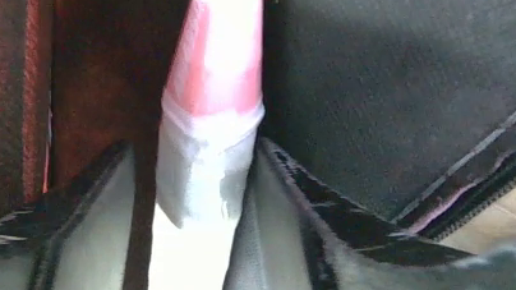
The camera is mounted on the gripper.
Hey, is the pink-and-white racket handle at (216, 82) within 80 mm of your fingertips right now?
yes
